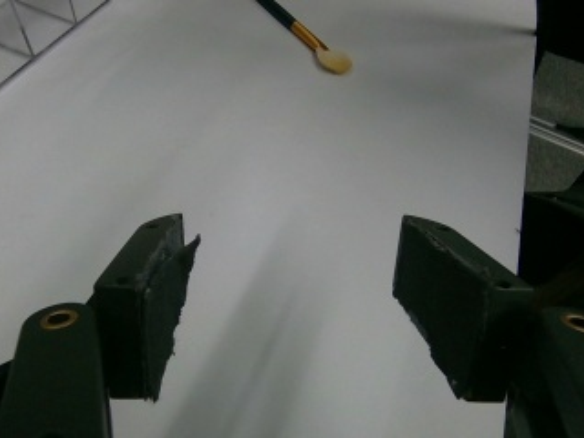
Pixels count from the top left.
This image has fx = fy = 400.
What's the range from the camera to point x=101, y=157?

20.1 cm.

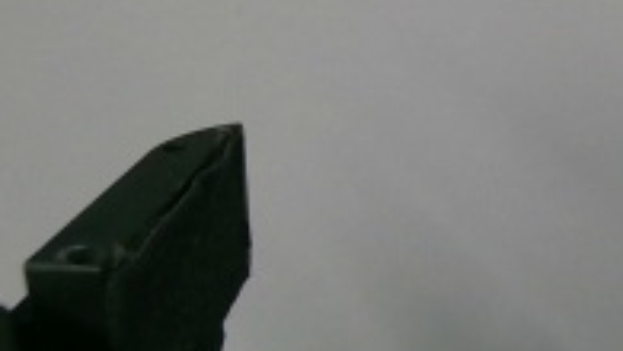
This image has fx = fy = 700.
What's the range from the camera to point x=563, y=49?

19.1 cm.

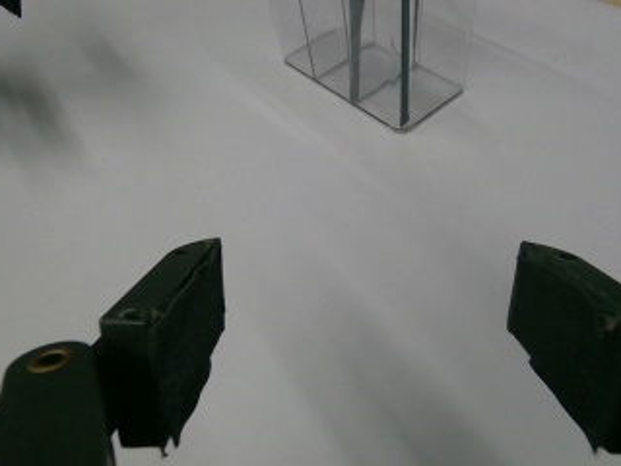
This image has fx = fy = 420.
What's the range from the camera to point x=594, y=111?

23.8 cm.

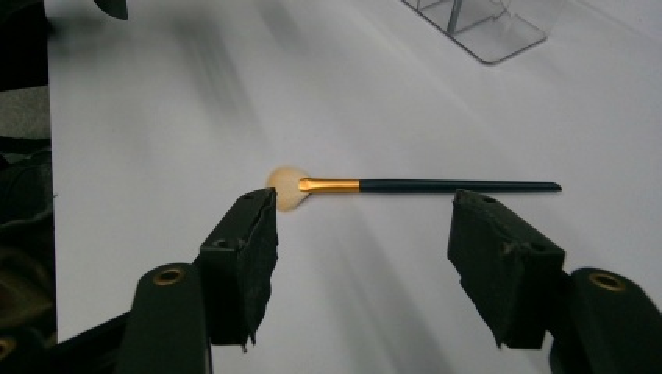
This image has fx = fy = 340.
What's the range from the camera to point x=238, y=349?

16.3 cm.

